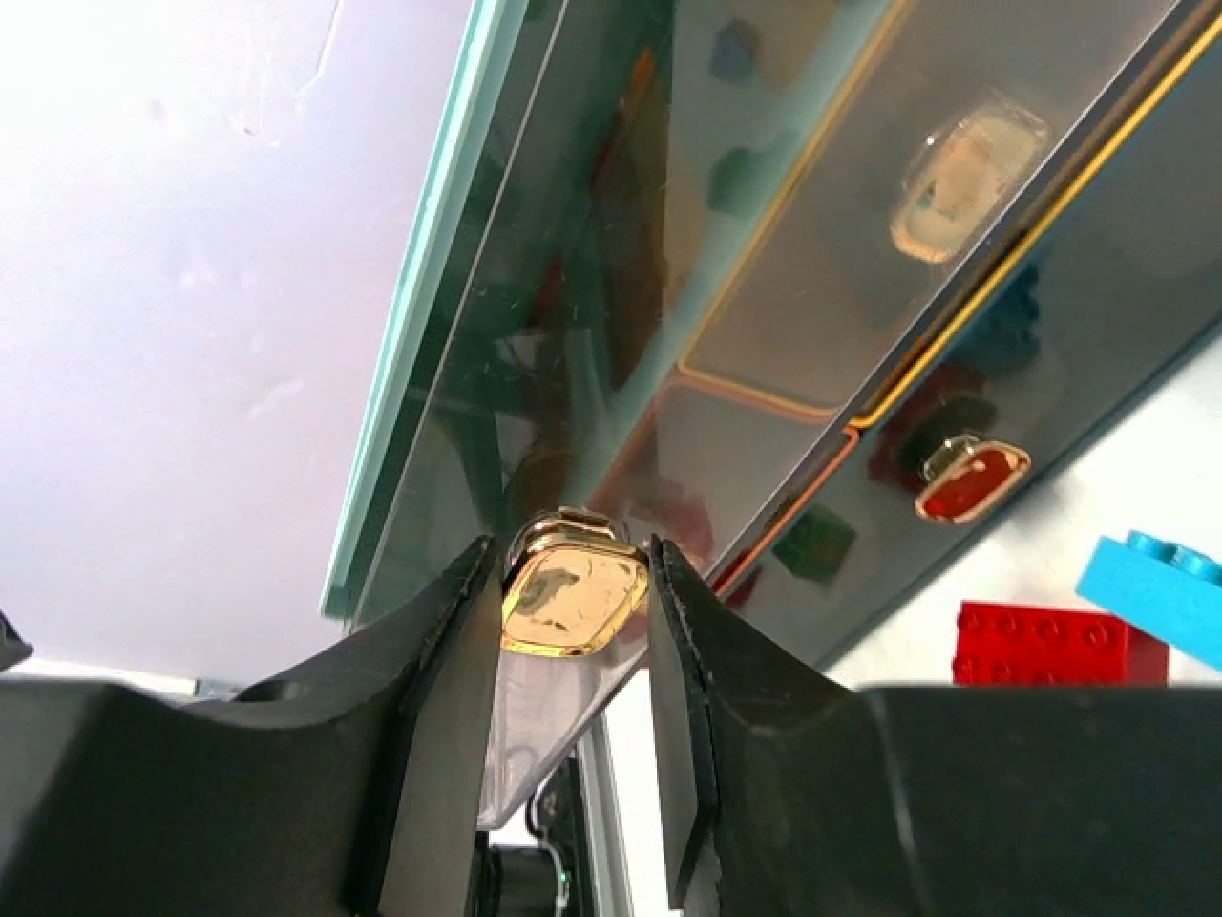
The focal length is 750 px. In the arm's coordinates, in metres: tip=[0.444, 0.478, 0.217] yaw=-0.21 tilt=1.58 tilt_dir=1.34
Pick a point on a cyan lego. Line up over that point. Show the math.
Cyan lego: pixel (1156, 583)
Spot straight below the gripper: (579, 553)
Error right in the picture ≈ 0.023 m
Error up in the picture ≈ 0.023 m, ignoring height (the point only appears below the landing spot because of the viewpoint)
Picture right, in the arm's axes = (cos(yaw), sin(yaw)) = (cos(-0.21), sin(-0.21)) = (0.978, -0.208)
Picture up, in the arm's axes = (-sin(yaw), cos(yaw)) = (0.208, 0.978)
Move = error right × picture right + error up × picture up = 0.023 × (0.978, -0.208) + 0.023 × (0.208, 0.978) = (0.027, 0.018) m
Target = tip + move = (0.444, 0.478) + (0.027, 0.018) = (0.471, 0.496) m
Distance to move = √(0.027² + 0.018²) = 0.032 m
Already lined up (within 0.02 m)? 0.032 ≥ 0.02, so no
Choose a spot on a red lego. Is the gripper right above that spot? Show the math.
Red lego: pixel (1012, 644)
Spot straight below the gripper: (579, 553)
Error right in the picture ≈ -0.033 m, ignoring height (the point only appears right of the landing spot because of the viewpoint)
Error up in the picture ≈ 0.033 m, ignoring height (the point only appears below the landing spot because of the viewpoint)
Picture right, in the arm's axes = (cos(yaw), sin(yaw)) = (cos(-0.21), sin(-0.21)) = (0.978, -0.208)
Picture up, in the arm's axes = (-sin(yaw), cos(yaw)) = (0.208, 0.978)
Move = error right × picture right + error up × picture up = -0.033 × (0.978, -0.208) + 0.033 × (0.208, 0.978) = (-0.025, 0.039) m
Target = tip + move = (0.444, 0.478) + (-0.025, 0.039) = (0.419, 0.517) m
Distance to move = √((-0.025)² + 0.039²) = 0.046 m
Lined up (within 0.02 m)? 0.046 ≥ 0.02, so no
